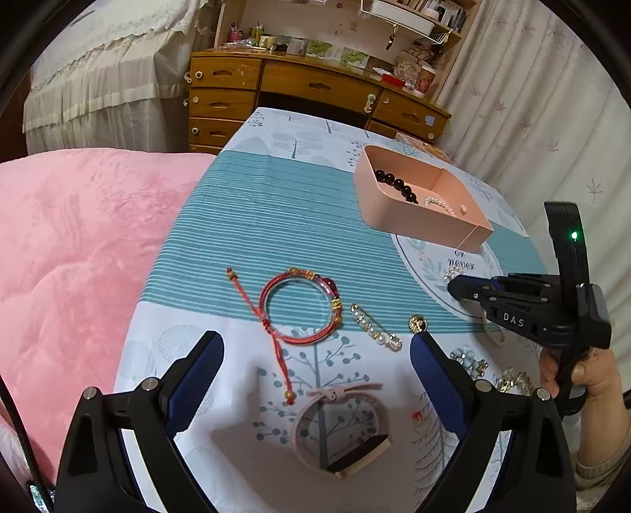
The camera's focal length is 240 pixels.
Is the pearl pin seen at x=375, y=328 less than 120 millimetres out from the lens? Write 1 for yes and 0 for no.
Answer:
0
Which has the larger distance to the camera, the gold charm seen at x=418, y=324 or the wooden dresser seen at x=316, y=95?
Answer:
wooden dresser
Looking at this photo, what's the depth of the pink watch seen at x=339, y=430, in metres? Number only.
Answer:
0.136
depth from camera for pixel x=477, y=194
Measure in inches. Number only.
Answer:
17.2
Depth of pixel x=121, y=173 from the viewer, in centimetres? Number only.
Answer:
38.5
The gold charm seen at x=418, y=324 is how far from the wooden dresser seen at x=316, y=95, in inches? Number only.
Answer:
39.2
